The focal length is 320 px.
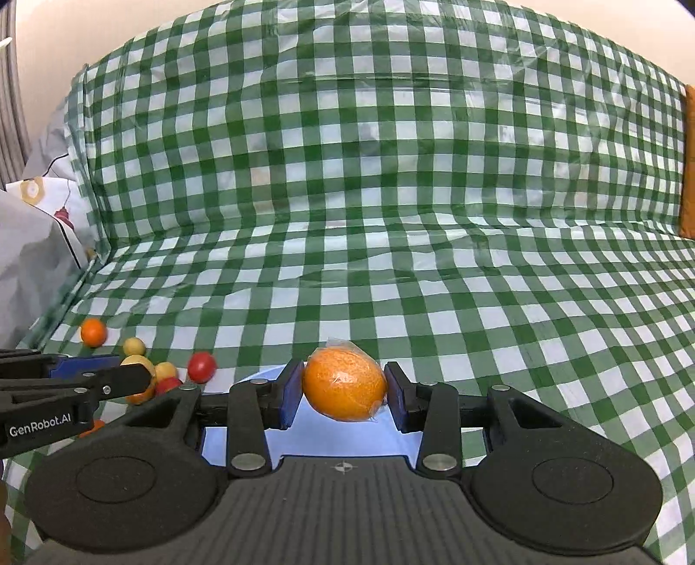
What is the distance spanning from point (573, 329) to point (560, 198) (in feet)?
1.08

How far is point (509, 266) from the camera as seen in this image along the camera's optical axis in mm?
433

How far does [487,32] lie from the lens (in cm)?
39.3

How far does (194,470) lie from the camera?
50 mm

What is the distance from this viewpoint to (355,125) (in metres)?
0.48

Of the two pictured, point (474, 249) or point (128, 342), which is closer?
point (128, 342)

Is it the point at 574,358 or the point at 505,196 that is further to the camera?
the point at 505,196

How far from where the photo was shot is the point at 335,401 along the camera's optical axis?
121 mm

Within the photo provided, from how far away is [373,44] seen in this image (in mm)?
417

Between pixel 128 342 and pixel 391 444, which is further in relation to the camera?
pixel 128 342

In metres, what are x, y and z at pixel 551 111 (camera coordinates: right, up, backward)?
(0.383, 0.334, -0.445)

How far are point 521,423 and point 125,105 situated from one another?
69.5 cm

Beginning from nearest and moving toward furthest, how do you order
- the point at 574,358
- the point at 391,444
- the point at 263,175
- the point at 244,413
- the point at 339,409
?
the point at 244,413, the point at 339,409, the point at 391,444, the point at 574,358, the point at 263,175

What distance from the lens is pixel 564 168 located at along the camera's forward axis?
485 millimetres

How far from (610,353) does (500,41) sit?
1.744 ft

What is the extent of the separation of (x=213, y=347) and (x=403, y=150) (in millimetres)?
417

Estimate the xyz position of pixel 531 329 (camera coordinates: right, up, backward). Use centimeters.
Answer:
(22.0, -4.5, -33.5)

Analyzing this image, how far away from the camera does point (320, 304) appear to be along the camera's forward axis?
1.287 feet

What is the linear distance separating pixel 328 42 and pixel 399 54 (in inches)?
4.67

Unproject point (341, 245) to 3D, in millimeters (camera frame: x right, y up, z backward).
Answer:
(-6, 68, -482)

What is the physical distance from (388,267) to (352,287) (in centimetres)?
6.2

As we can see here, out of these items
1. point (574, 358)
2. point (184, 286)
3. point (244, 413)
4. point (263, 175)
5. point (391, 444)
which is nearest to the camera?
point (244, 413)

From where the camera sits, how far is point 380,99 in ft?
1.52
